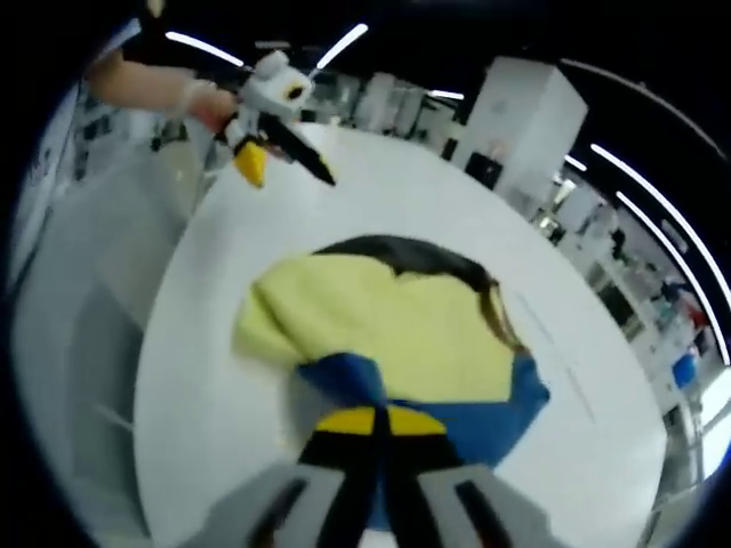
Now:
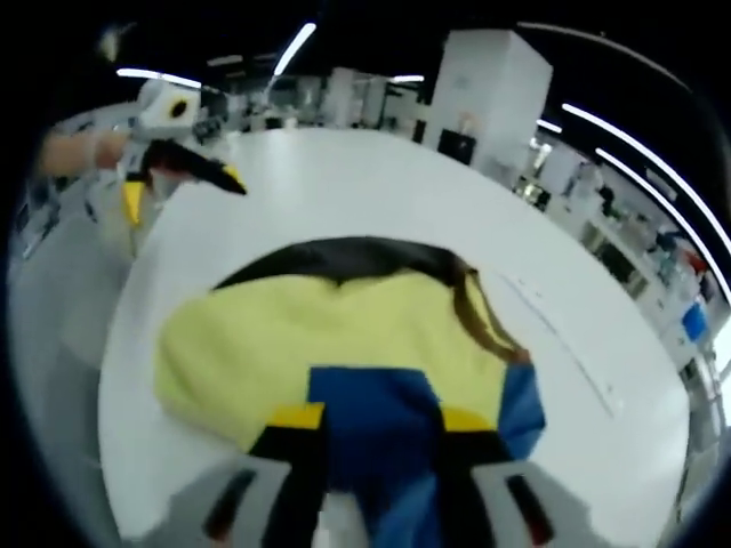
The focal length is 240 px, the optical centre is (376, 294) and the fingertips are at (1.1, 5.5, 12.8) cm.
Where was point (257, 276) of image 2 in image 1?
[345, 252]
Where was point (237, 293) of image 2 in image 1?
[329, 261]
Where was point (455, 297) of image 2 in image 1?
[480, 300]
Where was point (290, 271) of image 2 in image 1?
[369, 254]
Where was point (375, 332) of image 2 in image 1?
[426, 313]
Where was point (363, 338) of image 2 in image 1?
[418, 316]
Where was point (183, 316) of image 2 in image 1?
[280, 270]
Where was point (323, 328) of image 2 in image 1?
[393, 301]
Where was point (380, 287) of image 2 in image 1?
[428, 281]
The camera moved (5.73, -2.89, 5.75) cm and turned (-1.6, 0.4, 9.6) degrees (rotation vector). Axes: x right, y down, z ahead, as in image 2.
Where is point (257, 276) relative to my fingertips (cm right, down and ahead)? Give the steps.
Same point in image 1: (345, 252)
Lens distortion: too large to triangulate
Estimated depth ≈ 18.9 cm
Right of the camera ≈ -10.2 cm
Down from the camera ≈ -1.5 cm
Offset = (right, down, depth) − fingertips = (-10.2, -1.5, 18.9) − (1.1, 5.5, 12.8) = (-11.3, -7.0, 6.1) cm
Between the fingers? no
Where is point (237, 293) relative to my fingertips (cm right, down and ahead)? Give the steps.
Same point in image 1: (329, 261)
Lens distortion: too large to triangulate
Estimated depth ≈ 16.7 cm
Right of the camera ≈ -11.0 cm
Down from the camera ≈ 0.0 cm
Offset = (right, down, depth) − fingertips = (-11.0, 0.0, 16.7) − (1.1, 5.5, 12.8) = (-12.1, -5.5, 3.9) cm
Between the fingers? no
